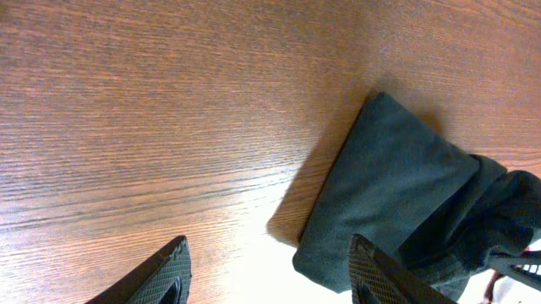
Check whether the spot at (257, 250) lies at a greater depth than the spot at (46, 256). Yes.
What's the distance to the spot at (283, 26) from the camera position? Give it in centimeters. 17.6
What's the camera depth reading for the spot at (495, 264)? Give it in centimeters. 25.0
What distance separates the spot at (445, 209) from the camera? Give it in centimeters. 24.7
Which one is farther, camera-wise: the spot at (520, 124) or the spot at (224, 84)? spot at (520, 124)
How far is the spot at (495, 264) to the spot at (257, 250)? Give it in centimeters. 22.0
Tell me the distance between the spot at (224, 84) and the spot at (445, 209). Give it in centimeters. 22.2
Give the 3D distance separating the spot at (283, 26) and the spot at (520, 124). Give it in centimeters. 35.4
